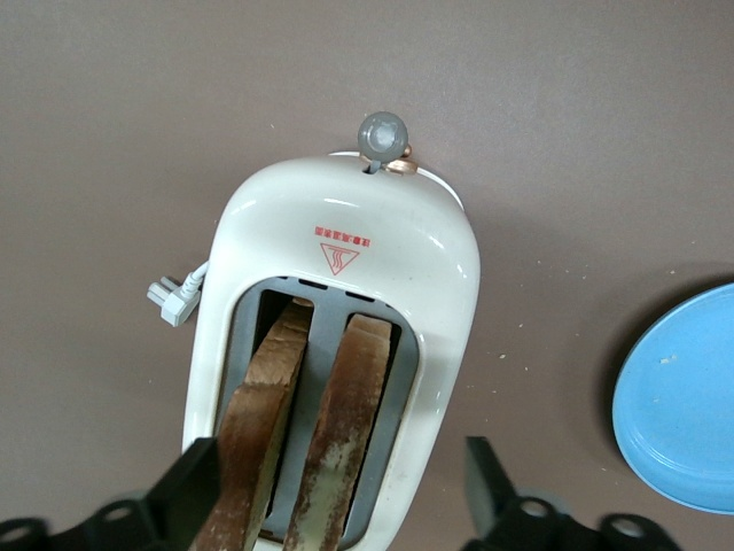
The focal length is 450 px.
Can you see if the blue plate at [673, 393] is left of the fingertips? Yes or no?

No

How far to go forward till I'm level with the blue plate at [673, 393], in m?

0.183 metres

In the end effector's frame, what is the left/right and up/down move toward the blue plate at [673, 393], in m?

Right: 0.251 metres and down: 0.043 metres

